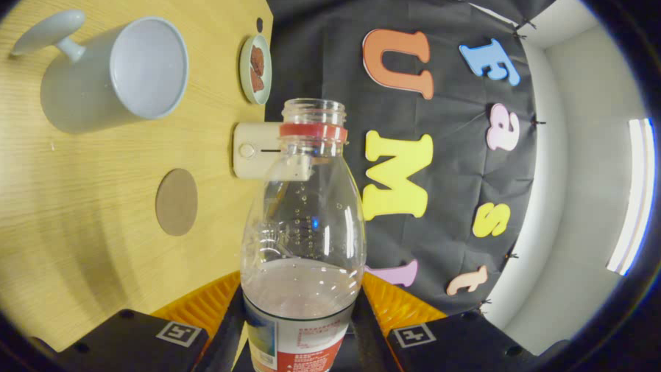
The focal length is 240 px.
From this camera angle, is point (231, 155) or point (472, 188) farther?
point (472, 188)

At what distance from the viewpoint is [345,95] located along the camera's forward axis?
0.79 metres

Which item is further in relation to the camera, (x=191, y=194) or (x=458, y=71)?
(x=458, y=71)

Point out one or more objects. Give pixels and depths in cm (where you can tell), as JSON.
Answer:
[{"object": "round brown coaster", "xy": [177, 202], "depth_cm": 30.1}, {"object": "clear plastic bottle", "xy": [302, 250]}, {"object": "wooden table", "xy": [64, 257]}, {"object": "pale grey cup", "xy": [120, 76]}, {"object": "small cream-coloured box", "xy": [257, 150], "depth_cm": 45.7}]

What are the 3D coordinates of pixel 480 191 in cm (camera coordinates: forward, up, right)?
(95.4, -3.7, 68.9)

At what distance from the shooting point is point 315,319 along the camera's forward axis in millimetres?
94

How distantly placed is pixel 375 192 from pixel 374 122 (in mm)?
290

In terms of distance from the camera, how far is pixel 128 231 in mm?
199

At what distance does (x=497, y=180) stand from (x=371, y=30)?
927 millimetres

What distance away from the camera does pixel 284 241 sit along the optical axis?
9.6 cm

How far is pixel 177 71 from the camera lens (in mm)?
146

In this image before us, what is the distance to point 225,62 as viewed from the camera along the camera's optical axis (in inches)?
15.47

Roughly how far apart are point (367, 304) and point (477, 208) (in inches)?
43.21

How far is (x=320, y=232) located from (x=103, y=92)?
0.541ft

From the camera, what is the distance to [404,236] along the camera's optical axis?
0.95m

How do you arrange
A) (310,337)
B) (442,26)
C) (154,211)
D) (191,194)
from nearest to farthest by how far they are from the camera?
(310,337), (154,211), (191,194), (442,26)

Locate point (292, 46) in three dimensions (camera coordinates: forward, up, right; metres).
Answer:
(0.718, 0.571, -0.119)

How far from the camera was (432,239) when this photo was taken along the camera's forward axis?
0.97 m
